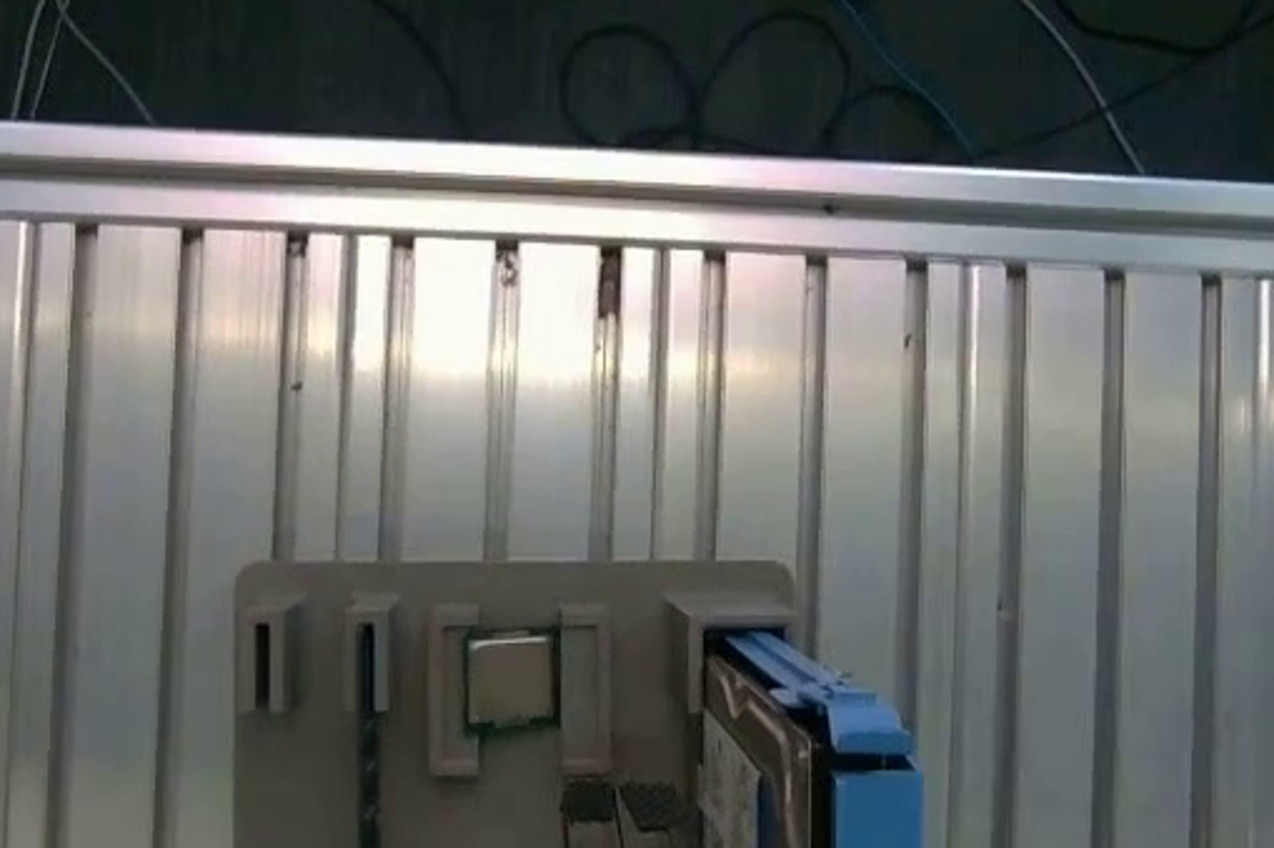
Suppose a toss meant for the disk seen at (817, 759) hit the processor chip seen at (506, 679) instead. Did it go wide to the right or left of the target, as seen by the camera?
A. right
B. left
B
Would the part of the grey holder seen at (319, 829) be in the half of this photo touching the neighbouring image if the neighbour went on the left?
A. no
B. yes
B
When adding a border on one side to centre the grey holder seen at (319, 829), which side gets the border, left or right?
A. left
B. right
A
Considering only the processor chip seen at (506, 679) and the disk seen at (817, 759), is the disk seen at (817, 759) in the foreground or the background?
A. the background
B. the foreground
B
